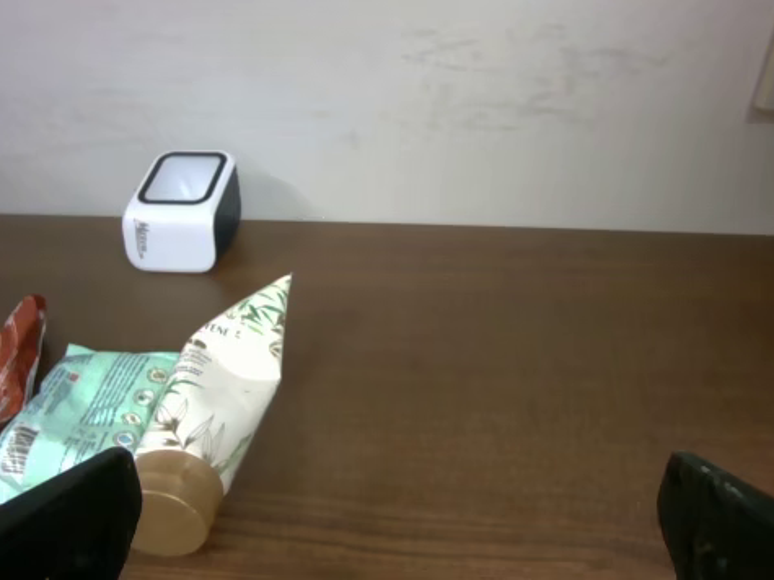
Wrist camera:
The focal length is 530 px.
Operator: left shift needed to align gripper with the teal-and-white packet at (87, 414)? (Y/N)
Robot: Y
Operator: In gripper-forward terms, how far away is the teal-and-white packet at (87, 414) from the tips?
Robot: about 16.8 cm
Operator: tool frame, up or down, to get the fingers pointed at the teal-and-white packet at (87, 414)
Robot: down
